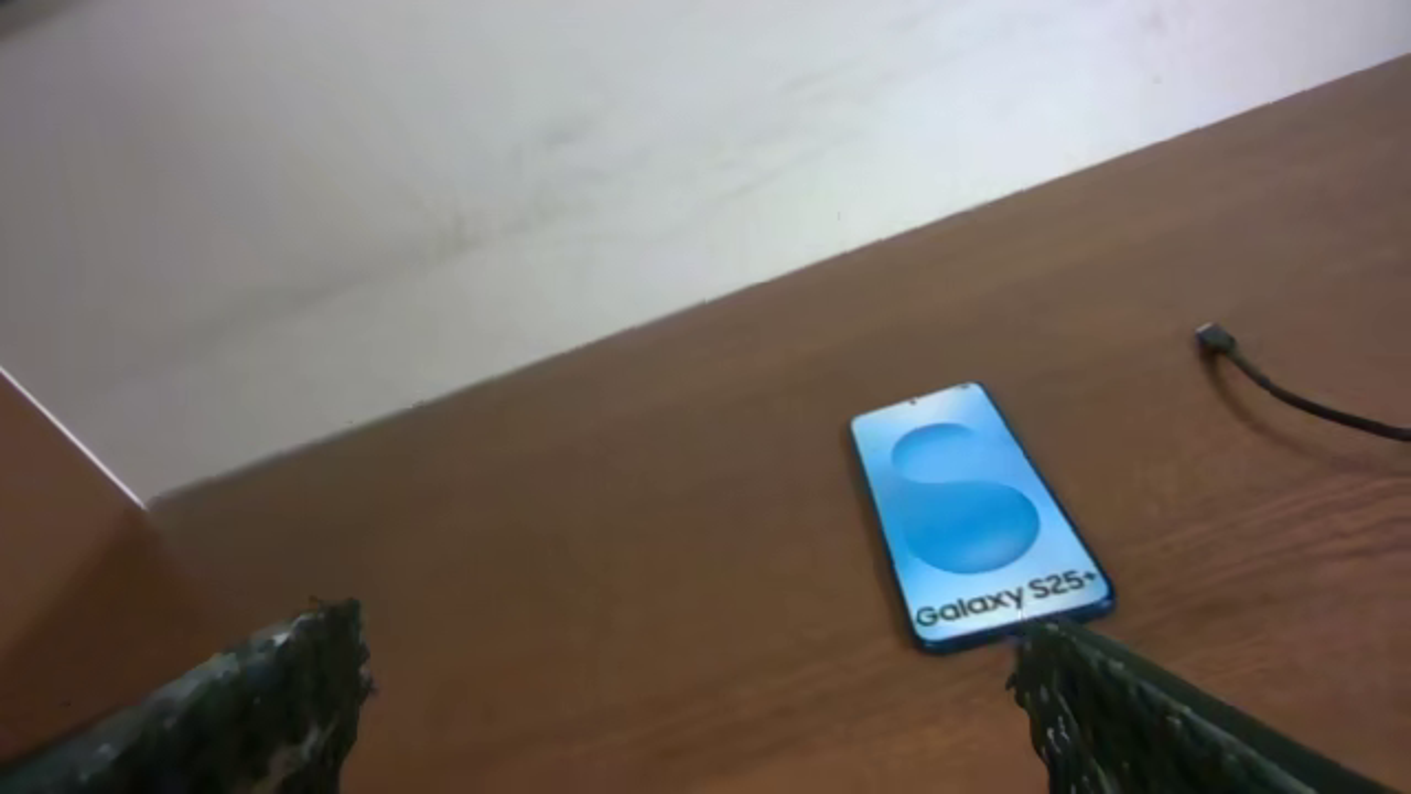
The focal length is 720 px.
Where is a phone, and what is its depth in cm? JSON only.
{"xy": [997, 570], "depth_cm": 28.4}
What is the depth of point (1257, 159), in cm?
50.5
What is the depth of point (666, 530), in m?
0.39
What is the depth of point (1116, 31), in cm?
54.1
